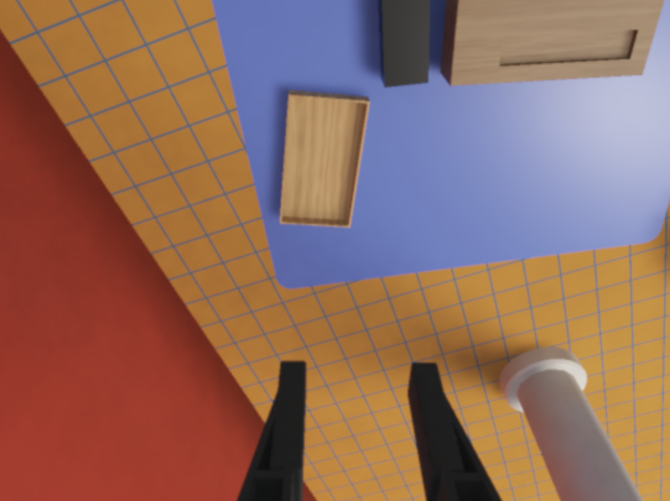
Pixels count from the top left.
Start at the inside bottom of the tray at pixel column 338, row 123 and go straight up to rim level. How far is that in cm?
About 1 centimetre
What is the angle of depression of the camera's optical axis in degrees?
About 53 degrees
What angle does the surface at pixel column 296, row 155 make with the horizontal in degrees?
About 0 degrees
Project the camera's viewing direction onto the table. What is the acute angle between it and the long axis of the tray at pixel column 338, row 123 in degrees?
About 12 degrees
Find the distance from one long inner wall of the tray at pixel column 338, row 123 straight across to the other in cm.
About 6 centimetres
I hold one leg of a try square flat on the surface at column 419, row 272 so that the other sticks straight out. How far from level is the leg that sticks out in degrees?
About 89 degrees
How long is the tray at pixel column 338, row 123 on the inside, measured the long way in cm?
About 11 centimetres
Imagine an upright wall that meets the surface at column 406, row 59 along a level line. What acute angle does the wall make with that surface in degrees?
About 90 degrees
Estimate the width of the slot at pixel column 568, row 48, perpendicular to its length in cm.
About 2 centimetres
